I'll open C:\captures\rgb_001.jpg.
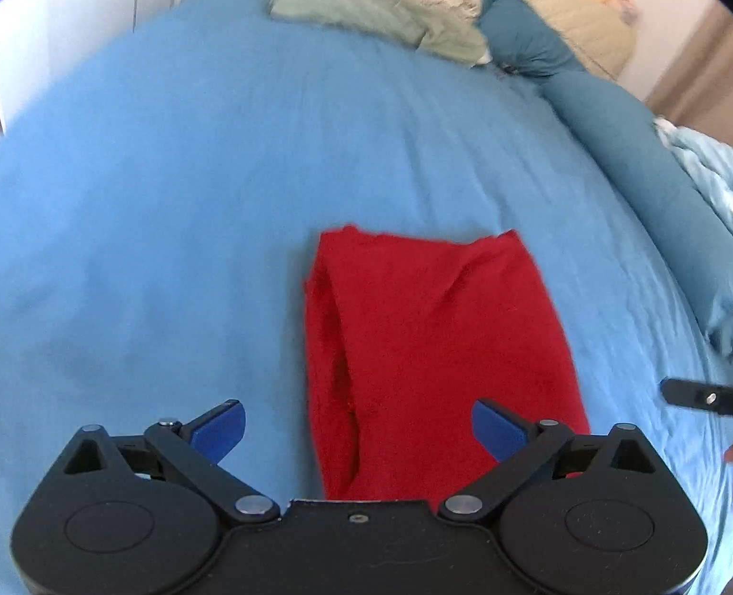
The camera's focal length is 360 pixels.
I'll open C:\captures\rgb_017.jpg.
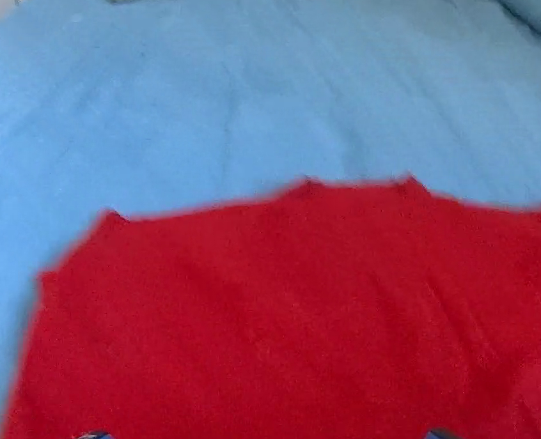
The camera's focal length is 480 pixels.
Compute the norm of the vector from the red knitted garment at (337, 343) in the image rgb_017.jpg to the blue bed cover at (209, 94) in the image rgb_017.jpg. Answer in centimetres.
35
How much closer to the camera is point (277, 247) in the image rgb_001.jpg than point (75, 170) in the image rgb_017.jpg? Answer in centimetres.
15
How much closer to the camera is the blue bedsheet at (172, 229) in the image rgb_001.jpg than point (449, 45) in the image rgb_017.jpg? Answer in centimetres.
44
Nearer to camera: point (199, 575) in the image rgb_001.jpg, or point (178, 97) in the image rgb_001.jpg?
point (199, 575) in the image rgb_001.jpg
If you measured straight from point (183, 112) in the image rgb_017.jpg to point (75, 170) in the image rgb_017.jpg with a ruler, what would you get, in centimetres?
13
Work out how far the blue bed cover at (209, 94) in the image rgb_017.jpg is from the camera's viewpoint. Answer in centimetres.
52
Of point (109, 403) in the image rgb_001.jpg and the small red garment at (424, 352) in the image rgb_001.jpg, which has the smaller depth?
point (109, 403) in the image rgb_001.jpg
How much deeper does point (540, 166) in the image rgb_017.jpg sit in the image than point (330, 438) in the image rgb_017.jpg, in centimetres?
21
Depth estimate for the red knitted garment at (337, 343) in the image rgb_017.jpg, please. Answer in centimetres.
26
